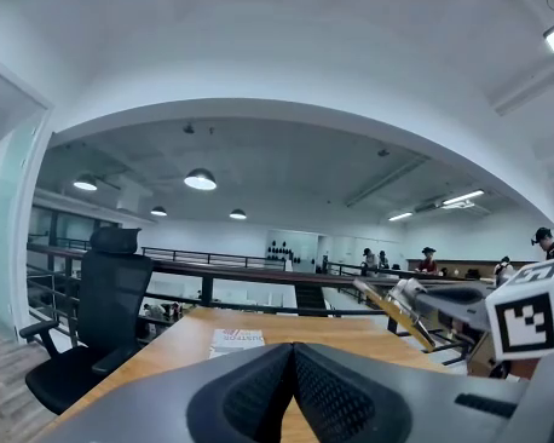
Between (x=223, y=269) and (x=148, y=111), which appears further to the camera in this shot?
(x=148, y=111)

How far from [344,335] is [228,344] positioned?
517 millimetres

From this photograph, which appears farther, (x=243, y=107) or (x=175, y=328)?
(x=243, y=107)

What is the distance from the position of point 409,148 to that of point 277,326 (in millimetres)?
2012

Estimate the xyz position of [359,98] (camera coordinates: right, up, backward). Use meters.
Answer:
(0.685, 1.098, -1.400)

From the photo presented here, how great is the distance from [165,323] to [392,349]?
140.7 cm

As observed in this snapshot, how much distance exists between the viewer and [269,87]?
1.367 meters

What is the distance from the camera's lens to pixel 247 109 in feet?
4.785

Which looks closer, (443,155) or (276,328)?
(276,328)

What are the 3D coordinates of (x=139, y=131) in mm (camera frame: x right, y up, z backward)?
(-2970, 2046, -3451)

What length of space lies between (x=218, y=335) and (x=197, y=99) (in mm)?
1646

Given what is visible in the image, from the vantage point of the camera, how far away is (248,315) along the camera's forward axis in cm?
90.5

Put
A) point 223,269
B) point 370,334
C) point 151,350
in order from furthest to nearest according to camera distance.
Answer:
point 223,269, point 370,334, point 151,350

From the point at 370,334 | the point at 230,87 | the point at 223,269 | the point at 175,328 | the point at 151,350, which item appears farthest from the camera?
the point at 230,87

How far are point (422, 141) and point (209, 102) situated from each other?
6.284 ft

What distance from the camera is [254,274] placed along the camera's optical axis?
1079 mm

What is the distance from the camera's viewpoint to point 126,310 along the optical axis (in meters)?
0.785

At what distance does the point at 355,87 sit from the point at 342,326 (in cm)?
189.2

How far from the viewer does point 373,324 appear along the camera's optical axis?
0.843 m

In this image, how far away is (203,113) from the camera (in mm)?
1492

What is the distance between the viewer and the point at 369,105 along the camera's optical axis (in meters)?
1.393

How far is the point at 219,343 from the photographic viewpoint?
1.613 ft

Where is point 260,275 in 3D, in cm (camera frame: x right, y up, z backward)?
(-10.2, -32.4, -107.6)
